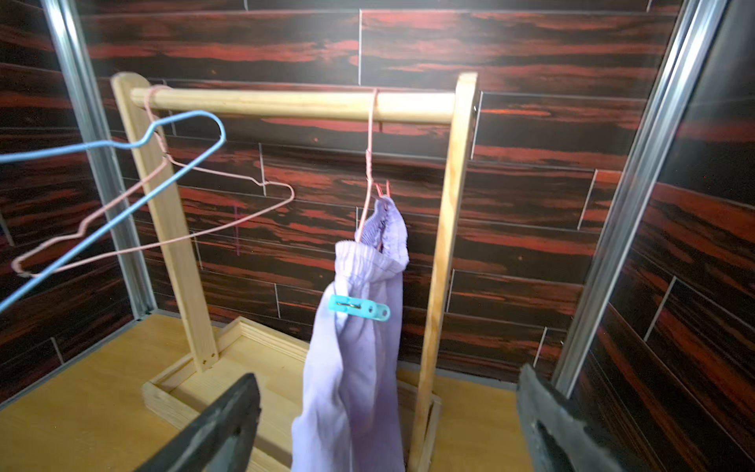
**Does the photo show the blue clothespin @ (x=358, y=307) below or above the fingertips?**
In the photo, the blue clothespin @ (x=358, y=307) is above the fingertips.

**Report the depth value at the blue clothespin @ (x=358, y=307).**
The camera is 23.0 cm from the blue clothespin @ (x=358, y=307).

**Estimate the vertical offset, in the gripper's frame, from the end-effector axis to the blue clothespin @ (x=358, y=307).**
In the gripper frame, the vertical correction needed to align with the blue clothespin @ (x=358, y=307) is 6.8 cm down.

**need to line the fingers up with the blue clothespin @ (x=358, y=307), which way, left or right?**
Confirmed: left.

